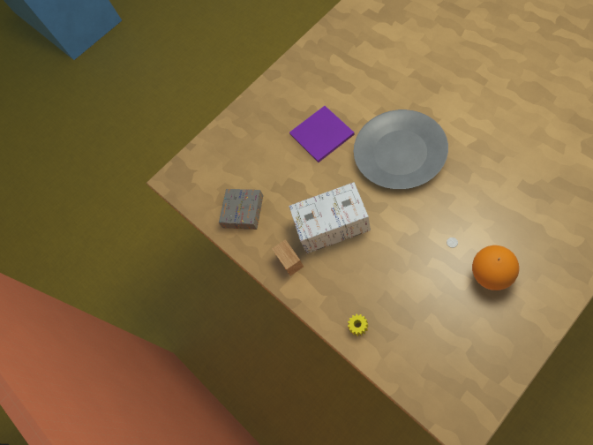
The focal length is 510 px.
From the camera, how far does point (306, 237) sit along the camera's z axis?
93.9 centimetres

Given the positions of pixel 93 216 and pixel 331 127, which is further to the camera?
pixel 93 216

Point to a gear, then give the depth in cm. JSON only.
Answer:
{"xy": [357, 329], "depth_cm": 89.1}

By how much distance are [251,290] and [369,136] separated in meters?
0.863

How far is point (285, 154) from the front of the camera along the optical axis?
110.4cm

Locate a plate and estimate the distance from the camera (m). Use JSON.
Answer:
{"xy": [401, 149], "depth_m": 1.047}

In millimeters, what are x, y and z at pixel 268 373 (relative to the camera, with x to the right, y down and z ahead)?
(-87, 477, 1628)

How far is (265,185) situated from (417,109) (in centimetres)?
36.7

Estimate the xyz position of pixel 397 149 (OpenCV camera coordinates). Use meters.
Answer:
(0.210, -0.152, 1.049)

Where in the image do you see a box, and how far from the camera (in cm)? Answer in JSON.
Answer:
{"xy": [241, 208], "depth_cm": 103.7}

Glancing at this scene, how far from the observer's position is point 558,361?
1.463 m

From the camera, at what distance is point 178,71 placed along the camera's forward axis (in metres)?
2.267

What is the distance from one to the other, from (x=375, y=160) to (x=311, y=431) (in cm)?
90.0

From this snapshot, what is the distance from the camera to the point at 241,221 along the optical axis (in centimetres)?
102.5

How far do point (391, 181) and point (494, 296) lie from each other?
295mm

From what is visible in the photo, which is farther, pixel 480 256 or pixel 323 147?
pixel 323 147

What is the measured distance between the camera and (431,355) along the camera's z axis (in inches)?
34.11

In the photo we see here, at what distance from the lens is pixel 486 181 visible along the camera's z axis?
3.223 ft

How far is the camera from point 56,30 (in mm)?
2286

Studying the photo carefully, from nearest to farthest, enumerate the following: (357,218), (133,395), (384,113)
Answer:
(357,218)
(133,395)
(384,113)
